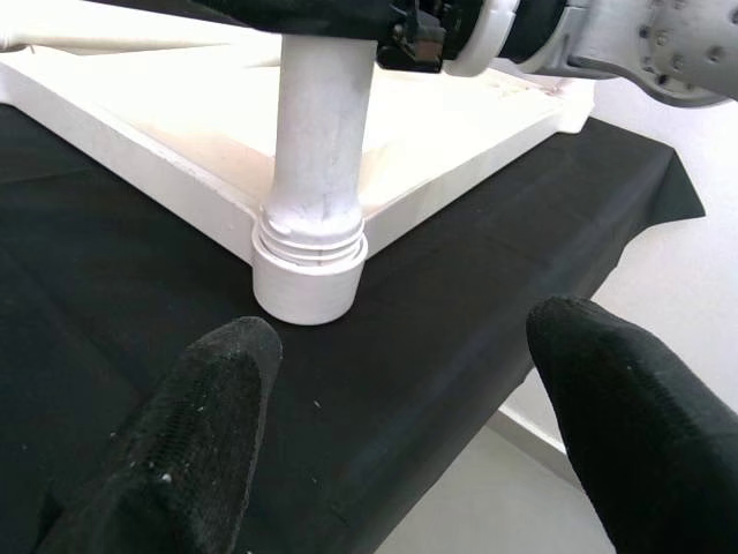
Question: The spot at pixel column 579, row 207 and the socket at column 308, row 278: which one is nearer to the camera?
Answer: socket at column 308, row 278

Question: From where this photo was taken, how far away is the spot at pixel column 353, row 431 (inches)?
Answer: 8.7

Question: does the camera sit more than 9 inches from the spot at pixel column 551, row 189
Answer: Yes

